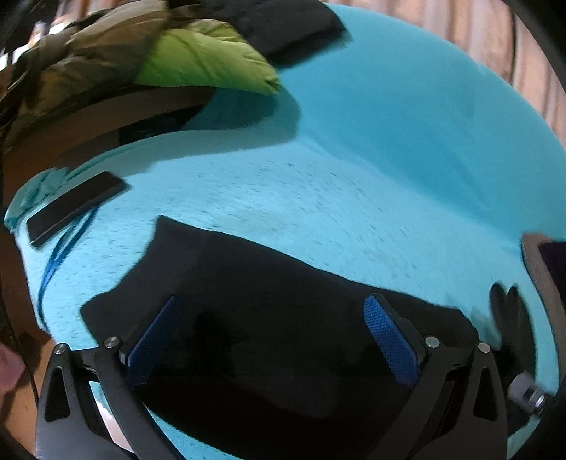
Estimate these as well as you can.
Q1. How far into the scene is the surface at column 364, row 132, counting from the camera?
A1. About 0.453 metres.

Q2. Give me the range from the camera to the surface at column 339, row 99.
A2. About 0.443 metres.

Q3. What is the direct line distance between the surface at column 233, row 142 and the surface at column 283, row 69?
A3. About 0.244 metres.

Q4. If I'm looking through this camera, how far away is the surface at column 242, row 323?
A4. About 0.141 metres.

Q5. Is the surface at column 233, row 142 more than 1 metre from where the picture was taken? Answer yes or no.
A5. No.

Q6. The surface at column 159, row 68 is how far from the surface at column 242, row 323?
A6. About 0.417 metres.

